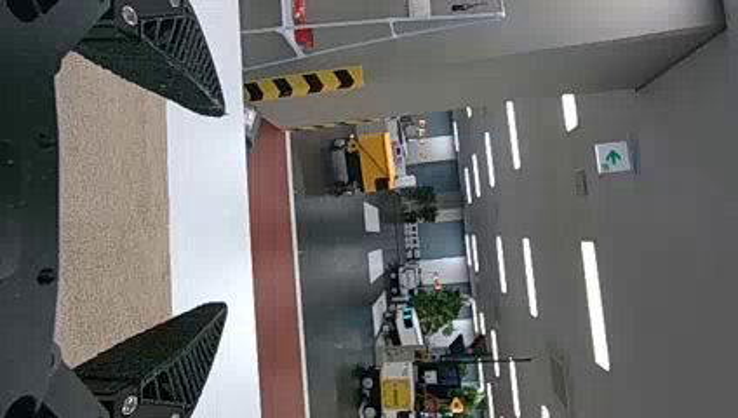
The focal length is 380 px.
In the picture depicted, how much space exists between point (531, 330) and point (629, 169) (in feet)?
14.566

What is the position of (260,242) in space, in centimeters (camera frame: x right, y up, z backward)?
(-80.5, -25.0, -265.7)

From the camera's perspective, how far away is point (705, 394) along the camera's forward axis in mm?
2338

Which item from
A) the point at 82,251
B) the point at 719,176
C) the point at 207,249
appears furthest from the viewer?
the point at 719,176

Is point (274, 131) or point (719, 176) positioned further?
point (274, 131)

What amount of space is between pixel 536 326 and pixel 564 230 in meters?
2.352

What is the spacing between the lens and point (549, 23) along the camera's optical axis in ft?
6.728

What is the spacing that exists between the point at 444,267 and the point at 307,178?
342.57 inches

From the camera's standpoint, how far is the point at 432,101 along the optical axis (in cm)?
268.3

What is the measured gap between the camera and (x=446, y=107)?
2.817m

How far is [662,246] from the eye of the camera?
2618 millimetres

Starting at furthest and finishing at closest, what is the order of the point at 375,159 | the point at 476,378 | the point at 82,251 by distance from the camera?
the point at 476,378 → the point at 375,159 → the point at 82,251

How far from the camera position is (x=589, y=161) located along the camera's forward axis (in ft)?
12.022

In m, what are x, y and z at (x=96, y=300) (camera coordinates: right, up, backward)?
(-0.231, -0.077, -0.311)

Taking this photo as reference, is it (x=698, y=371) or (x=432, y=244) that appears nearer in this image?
(x=698, y=371)

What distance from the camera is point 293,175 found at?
11.348ft

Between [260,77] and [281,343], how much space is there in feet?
6.350

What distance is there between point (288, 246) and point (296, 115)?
1.100 meters

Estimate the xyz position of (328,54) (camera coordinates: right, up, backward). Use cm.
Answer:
(-27.5, 89.9, -222.3)

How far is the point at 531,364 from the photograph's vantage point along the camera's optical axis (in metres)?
6.552

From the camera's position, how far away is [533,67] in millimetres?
2242

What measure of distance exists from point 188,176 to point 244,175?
139 mm

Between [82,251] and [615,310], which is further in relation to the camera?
[615,310]
